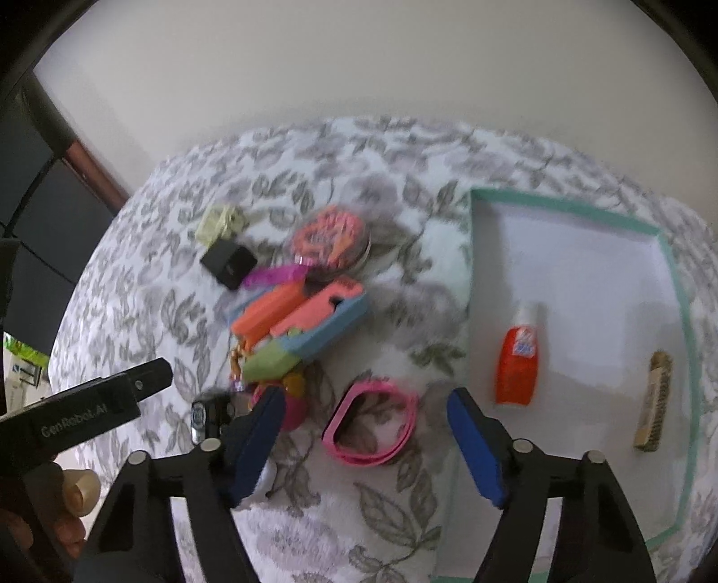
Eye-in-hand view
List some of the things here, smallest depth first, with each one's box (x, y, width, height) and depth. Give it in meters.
- red glue bottle: [495, 302, 43, 103], 0.149 m
- pink ball: [252, 385, 56, 46], 0.165 m
- colorful toy gun: [232, 277, 137, 106], 0.176 m
- black plastic part: [190, 391, 44, 54], 0.177 m
- round pink container: [285, 205, 85, 74], 0.208 m
- purple plastic piece: [241, 265, 68, 23], 0.216 m
- black plastic part: [201, 238, 57, 52], 0.231 m

